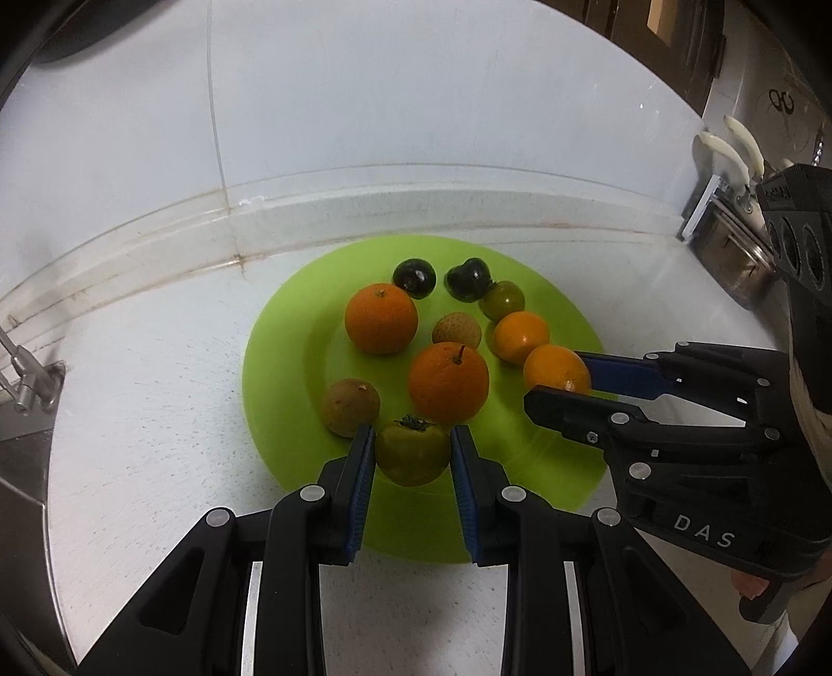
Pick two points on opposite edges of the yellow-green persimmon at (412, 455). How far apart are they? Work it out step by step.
True size ~ 2.7 cm
Edge pixels: (412, 415), (412, 487)
Size in the image = 487 - 415 = 72 px
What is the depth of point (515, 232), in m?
0.31
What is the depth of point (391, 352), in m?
0.18
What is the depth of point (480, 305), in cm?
21.2
